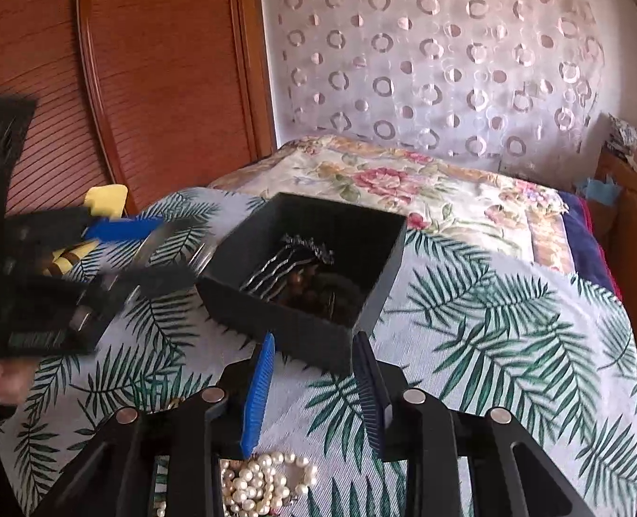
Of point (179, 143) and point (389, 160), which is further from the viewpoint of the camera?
point (389, 160)

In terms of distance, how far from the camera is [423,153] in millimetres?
1869

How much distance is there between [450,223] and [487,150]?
1.254m

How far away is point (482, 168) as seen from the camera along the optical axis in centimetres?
171.5

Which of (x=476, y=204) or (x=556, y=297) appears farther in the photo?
(x=476, y=204)

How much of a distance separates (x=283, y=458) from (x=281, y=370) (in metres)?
0.066

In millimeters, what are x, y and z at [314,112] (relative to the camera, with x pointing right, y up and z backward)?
(-23, 1114, -2024)

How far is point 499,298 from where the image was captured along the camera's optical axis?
226 mm

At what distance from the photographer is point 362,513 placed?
113 millimetres

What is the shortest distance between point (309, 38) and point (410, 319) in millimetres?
2182

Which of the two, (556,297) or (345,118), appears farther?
(345,118)

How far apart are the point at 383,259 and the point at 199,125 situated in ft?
3.477

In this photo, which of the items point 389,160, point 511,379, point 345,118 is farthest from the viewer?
point 345,118

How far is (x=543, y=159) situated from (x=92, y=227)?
7.139 feet

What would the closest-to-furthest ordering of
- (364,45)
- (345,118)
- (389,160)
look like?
(389,160) < (364,45) < (345,118)

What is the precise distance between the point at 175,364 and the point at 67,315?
0.452 feet

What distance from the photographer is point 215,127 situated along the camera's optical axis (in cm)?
107.6

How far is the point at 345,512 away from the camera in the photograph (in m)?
0.115

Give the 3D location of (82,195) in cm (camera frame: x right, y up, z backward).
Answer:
(-72.5, 20.3, -66.5)

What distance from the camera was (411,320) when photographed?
220 millimetres

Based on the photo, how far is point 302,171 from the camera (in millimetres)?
1112

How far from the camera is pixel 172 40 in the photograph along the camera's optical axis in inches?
28.60

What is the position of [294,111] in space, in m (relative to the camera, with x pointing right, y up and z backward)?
(-0.183, 1.159, -2.083)
